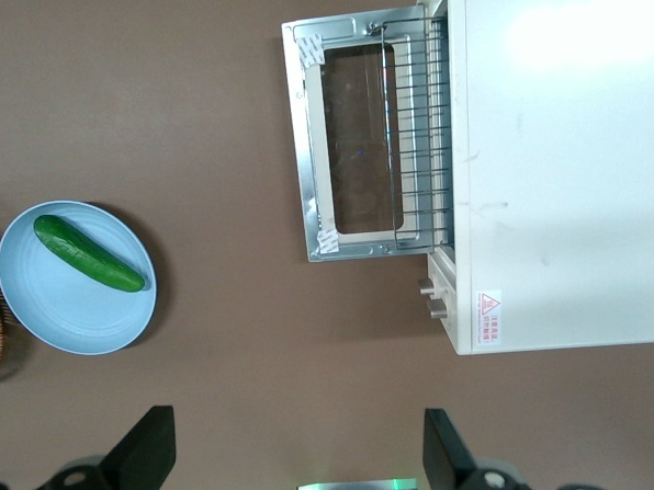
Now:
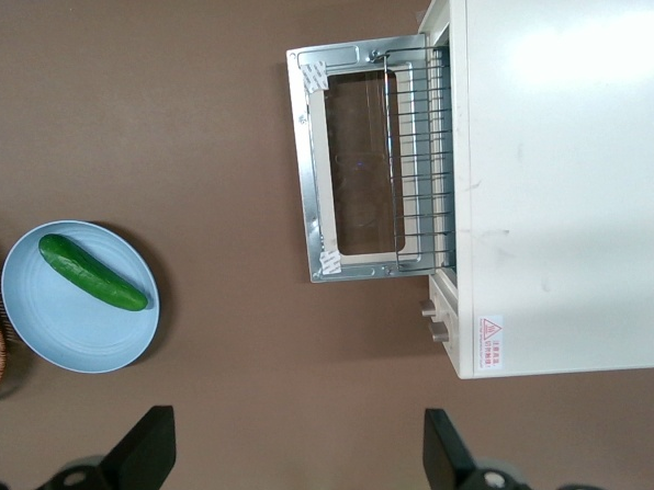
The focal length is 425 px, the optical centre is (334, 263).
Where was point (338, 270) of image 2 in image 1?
[336, 249]
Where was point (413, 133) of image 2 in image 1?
[411, 107]
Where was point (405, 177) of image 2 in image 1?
[403, 152]
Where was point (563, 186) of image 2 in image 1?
[563, 157]
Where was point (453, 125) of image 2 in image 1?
[451, 97]
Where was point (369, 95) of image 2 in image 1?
[367, 70]
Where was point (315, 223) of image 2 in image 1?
[312, 201]
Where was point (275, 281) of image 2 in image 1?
[273, 261]
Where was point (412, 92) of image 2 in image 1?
[410, 66]
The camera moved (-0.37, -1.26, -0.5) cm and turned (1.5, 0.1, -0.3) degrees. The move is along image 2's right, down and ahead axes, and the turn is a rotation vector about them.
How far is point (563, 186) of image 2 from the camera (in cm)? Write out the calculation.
In image 1: (563, 157)
Lens distortion: small
With the camera's turn undone = (563, 157) rotated by (-1.5, -0.1, 0.3) degrees = (561, 170)
Parallax in y = 170 - 186 = -16 px
Pixels from centre = 170 - 263 = -93 px
Depth = (focal length * move down - pixels from centre * move ahead) / parallax = (425 * (-1.26) - (-93) * (-0.5)) / (-16) = (-535.5 - 46.5) / (-16) = -582 / (-16) = 36.4 cm
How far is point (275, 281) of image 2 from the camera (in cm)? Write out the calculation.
In image 1: (273, 261)
Lens distortion: small
With the camera's turn undone = (273, 261) rotated by (-1.5, -0.1, 0.3) degrees = (272, 272)
Parallax in y = 272 - 281 = -9 px, too small to triangulate
Estimated depth ≈ 60.2 cm
